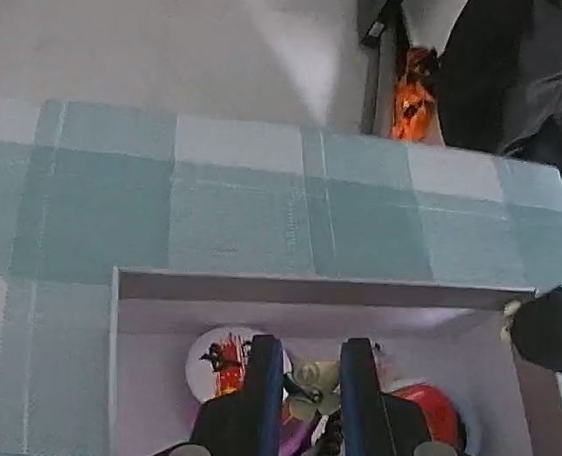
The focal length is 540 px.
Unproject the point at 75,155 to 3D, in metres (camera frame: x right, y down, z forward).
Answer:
(-0.102, -0.036, 0.249)

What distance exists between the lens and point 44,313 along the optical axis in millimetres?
207

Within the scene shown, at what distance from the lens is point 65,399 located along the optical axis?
0.637 feet

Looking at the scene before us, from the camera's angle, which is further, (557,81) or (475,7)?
(475,7)

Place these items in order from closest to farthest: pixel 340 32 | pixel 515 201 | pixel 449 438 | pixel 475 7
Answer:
pixel 449 438 < pixel 515 201 < pixel 475 7 < pixel 340 32

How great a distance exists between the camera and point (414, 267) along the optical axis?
0.285 m

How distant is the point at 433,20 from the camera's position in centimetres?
89.9

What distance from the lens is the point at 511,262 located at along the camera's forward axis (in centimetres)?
31.1

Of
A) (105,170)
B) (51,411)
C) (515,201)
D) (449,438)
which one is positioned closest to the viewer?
(51,411)

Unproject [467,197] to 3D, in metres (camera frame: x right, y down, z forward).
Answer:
(0.118, -0.019, 0.325)

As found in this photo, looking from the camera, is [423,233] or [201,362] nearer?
[201,362]

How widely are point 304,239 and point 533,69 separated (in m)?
0.322

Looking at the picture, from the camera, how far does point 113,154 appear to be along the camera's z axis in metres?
0.256

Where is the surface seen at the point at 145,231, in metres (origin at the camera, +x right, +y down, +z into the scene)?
(-0.063, 0.002, 0.243)

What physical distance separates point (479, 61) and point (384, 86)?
1.423 feet

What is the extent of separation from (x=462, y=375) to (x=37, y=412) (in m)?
0.201

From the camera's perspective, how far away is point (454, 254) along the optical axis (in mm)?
299

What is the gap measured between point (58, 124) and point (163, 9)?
32.03 inches

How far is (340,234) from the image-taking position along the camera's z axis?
27.9 cm

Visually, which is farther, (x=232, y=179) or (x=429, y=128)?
(x=429, y=128)

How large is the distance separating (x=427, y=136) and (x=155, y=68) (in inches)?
18.74

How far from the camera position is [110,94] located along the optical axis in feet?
2.697

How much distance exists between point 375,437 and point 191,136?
0.221m
